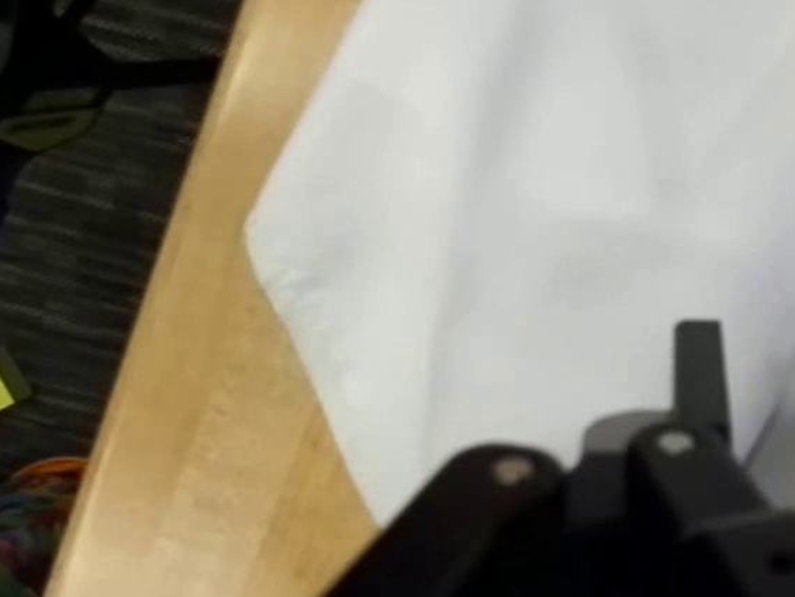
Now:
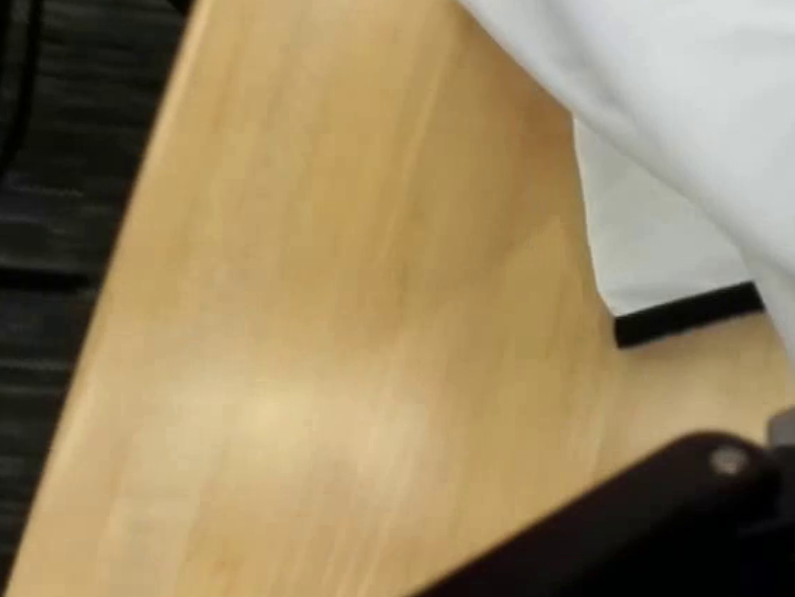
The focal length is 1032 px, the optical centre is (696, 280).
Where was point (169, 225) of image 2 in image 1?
[265, 115]
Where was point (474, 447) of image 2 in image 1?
hidden
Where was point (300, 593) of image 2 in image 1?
out of view
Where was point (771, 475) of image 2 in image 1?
on the gripper
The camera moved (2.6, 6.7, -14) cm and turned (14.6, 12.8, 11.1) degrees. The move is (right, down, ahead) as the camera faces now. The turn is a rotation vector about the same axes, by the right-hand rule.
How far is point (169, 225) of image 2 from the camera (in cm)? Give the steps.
Match in image 1: (265, 115)
Lens distortion: small
With the camera's turn undone = (265, 115) rotated by (-14.6, -12.8, -11.1) degrees = (-41, 497)
Disparity in y = 497 - 225 = 272 px
Pixels from centre = 497 - 280 = 217 px
Depth = (focal length * move down - pixels from centre * move ahead) / disparity = (1032 * 6.7 - 217 * (-14)) / 272 = (6914.4 - (-3038)) / 272 = 9952.4 / 272 = 36.6 cm
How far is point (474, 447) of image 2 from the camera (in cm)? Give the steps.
Match in image 1: hidden, so can't triangulate
Depth by eye ≈ 38.1 cm
